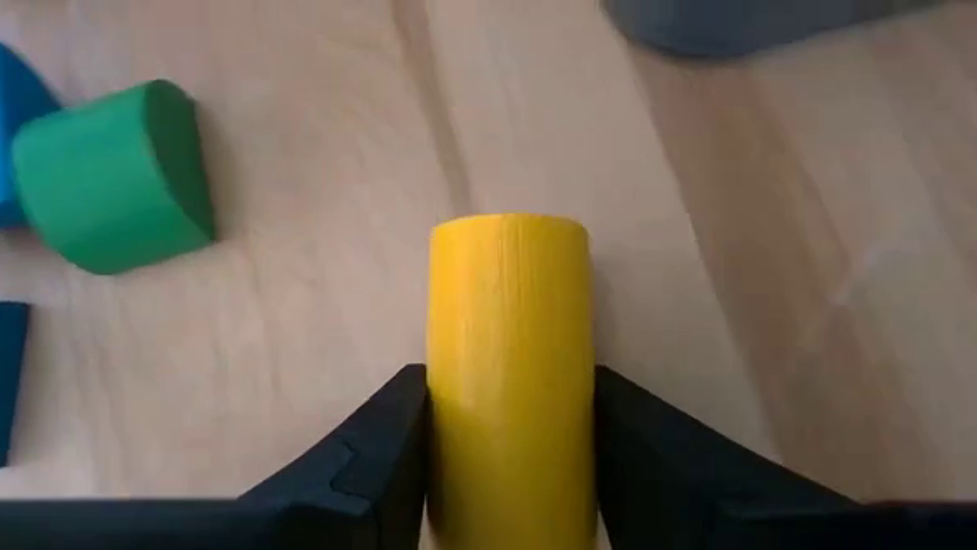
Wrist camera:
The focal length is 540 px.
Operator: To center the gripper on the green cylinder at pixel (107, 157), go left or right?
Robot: The green cylinder at pixel (107, 157) lies to the gripper's left.
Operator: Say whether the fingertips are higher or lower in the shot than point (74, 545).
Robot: In the shot, the fingertips appear higher than point (74, 545).
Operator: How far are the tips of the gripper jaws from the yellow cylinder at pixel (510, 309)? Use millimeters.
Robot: From the end effector fingertips to the yellow cylinder at pixel (510, 309) it is 31 mm.
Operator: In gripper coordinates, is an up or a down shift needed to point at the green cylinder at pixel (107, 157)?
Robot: To aim directly at the green cylinder at pixel (107, 157), the end effector must shift, in its own frame, up.
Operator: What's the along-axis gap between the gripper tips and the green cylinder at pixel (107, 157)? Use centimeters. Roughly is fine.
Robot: Along where the gripper points, the separation between its tips and the green cylinder at pixel (107, 157) is 1 cm.
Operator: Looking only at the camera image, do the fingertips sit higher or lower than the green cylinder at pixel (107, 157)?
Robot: The fingertips are lower in the camera image.
